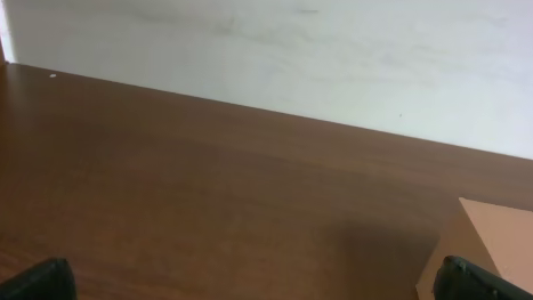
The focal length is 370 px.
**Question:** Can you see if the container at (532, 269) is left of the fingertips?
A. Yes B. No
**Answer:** B

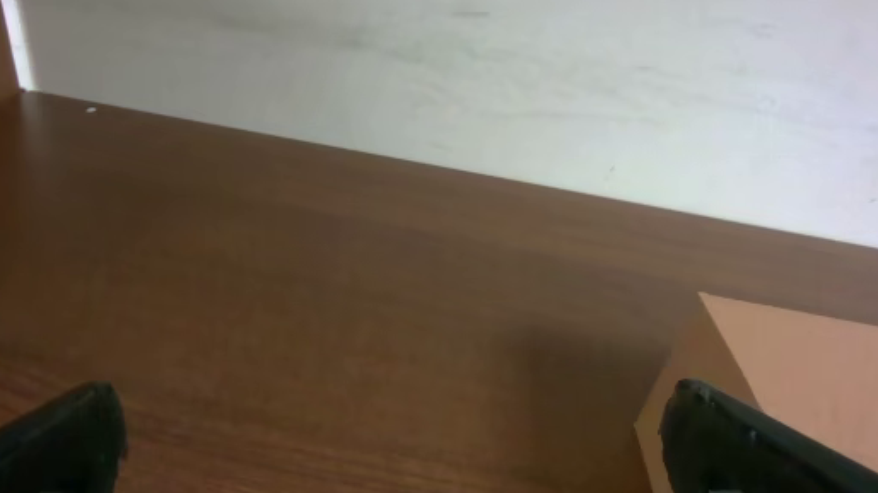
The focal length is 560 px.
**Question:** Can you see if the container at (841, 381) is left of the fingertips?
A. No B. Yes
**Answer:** A

